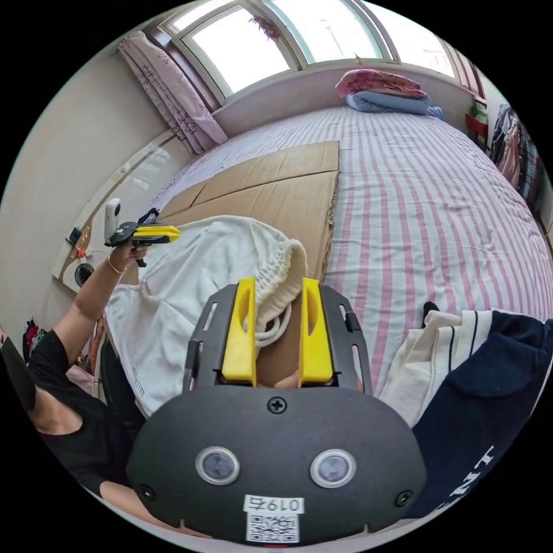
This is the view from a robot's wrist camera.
Input: camera to the surface at (304, 219) distance pls
Options: 42.5 cm | 85.0 cm
Output: 42.5 cm
Input: camera to the surface at (371, 186) distance pls
Options: 42.4 cm | 23.2 cm
Output: 42.4 cm
Input: camera to the surface at (303, 208) distance pls
Options: 27.3 cm | 45.0 cm
Output: 45.0 cm
Input: camera to the surface at (173, 277) distance pls
Options: 31.0 cm | 49.9 cm
Output: 49.9 cm
Input: camera to the surface at (179, 148) distance pls
Options: 51.5 cm | 349.6 cm | 184.7 cm | 97.6 cm
Output: 184.7 cm
Input: camera to the surface at (310, 420) distance pls
Options: 1.9 cm | 4.0 cm
Output: 4.0 cm
Input: how far away is the surface at (359, 313) from the camera in this shot
Options: 60.0 cm | 18.5 cm | 40.6 cm | 27.4 cm
Output: 27.4 cm
Input: how far apart the surface at (371, 186) and the surface at (179, 148)
Options: 301.4 cm | 657.6 cm
Output: 301.4 cm
